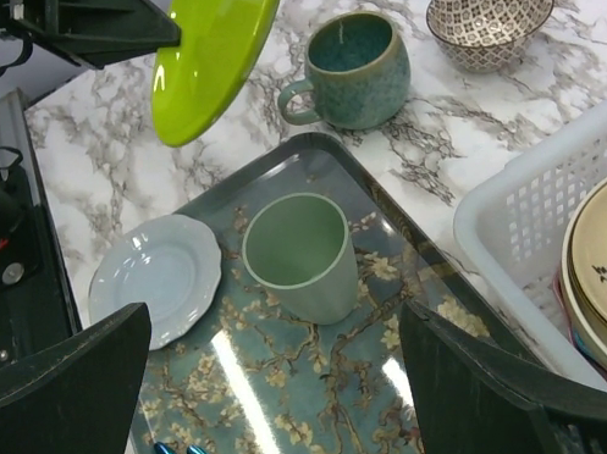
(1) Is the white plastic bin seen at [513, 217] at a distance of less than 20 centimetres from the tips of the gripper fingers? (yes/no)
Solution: no
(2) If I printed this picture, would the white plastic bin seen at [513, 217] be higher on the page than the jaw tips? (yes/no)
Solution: yes
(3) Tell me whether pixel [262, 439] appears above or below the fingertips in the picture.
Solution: below
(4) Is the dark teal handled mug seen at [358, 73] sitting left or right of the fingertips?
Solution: right
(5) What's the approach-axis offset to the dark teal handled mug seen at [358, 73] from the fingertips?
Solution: 331 millimetres
